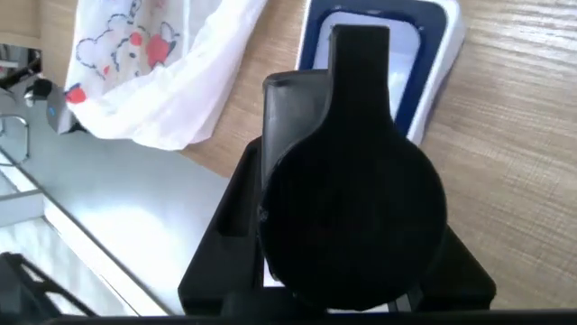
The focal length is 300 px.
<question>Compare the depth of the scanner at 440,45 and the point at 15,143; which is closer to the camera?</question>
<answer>It's the scanner at 440,45.</answer>
